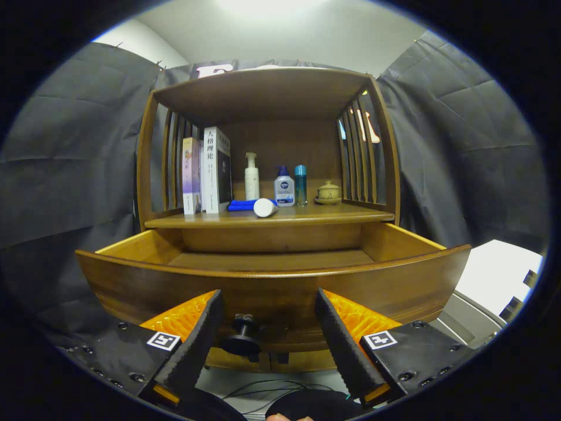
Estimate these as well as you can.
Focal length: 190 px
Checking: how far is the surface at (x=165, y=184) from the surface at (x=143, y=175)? 91 millimetres
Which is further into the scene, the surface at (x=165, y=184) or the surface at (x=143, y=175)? The surface at (x=165, y=184)
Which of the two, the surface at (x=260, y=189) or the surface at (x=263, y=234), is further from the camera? The surface at (x=260, y=189)
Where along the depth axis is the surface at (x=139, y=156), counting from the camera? 321 millimetres
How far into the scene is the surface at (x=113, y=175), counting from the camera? 658 millimetres
